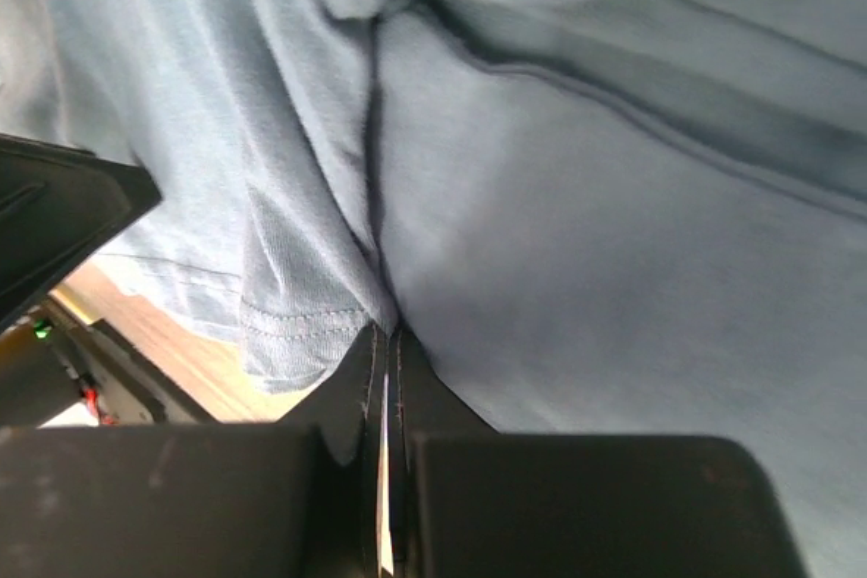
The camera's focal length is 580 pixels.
1. Tell me the distance from the viewpoint to the cloth seen at (x=562, y=145). Give it in centimetres. Leave out the unit.
10
2. My fingers vs the cloth seen at (x=562, y=145): how far apart, left to right, in centimetres?
3 right
